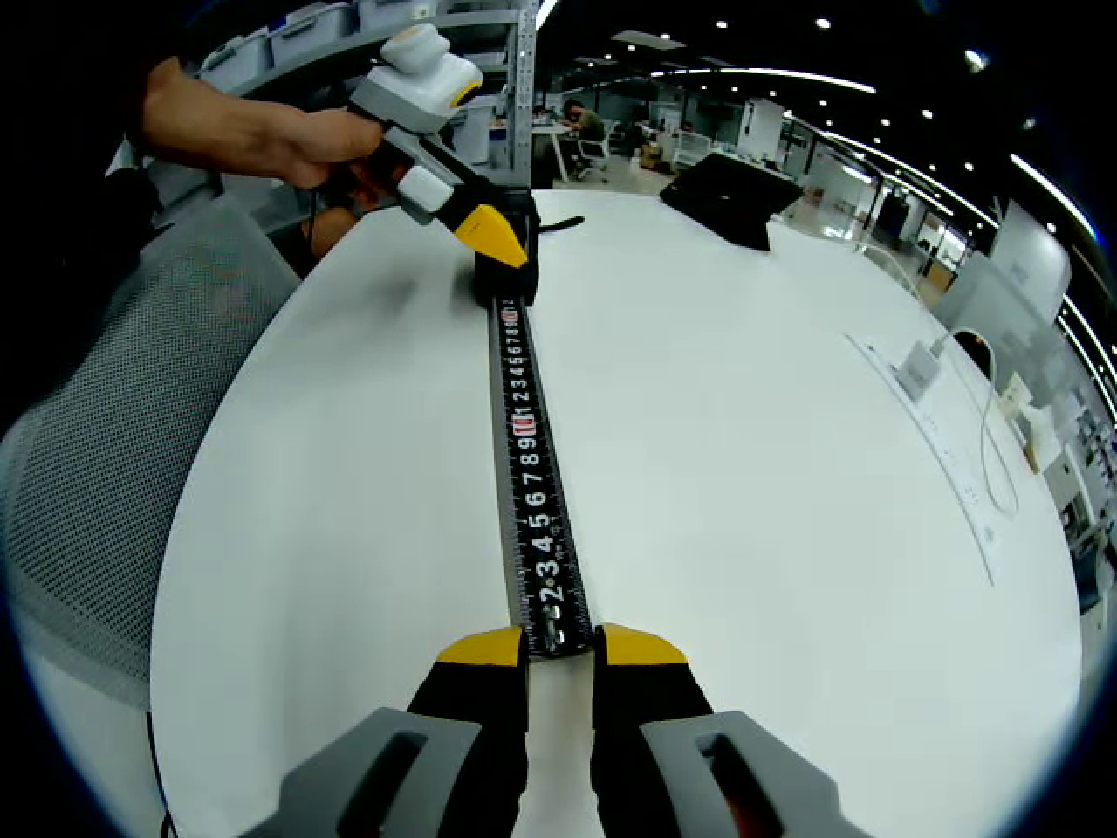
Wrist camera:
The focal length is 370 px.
Q: Can I get the width of the tape measure?
A: ~2.7 cm.
Q: How far from the camera would you say the tape measure is?
A: ~12.3 cm.
